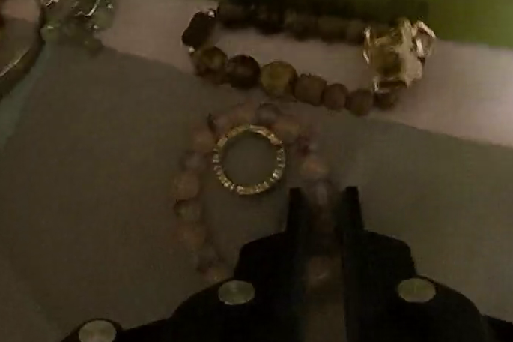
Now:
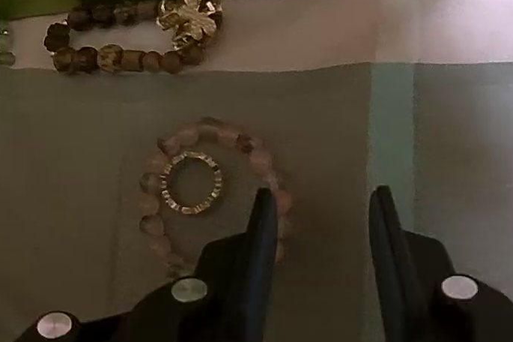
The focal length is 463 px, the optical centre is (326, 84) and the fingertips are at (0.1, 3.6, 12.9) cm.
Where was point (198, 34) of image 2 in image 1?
[410, 79]
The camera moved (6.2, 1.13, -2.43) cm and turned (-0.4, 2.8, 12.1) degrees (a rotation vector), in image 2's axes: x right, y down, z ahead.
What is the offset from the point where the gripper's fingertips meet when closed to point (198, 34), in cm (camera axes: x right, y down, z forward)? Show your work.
Same point in image 1: (410, 79)
Lens distortion: small
Without the rotation = (410, 79) rotated by (0.4, -2.8, -12.1) degrees = (384, 61)
Disparity in x = 384 − 198 = 186 px
Pixels from centre = 384 − 326 = 58 px
Depth = (focal length × move right − pixels from centre × move ahead) ÷ disparity = (463 × 6.2 − 58 × (-2.43)) ÷ 186 = (2870.6 − (-140.94)) ÷ 186 = 3011.54 ÷ 186 = 16.2 cm
Right of the camera = (x − centre x) × depth ÷ focal length = (198 − 326) × 16.2 ÷ 463 = -4.5 cm
Down from the camera = (y − centre y) × depth ÷ focal length = (34 − 84) × 16.2 ÷ 463 = -1.7 cm
From the fingertips = (right, down, depth) − fingertips = (-4.5, -1.7, 16.2) − (0.1, 3.6, 12.9) = (-4.6, -5.3, 3.3) cm
Would closing now pinch that exact spot? no
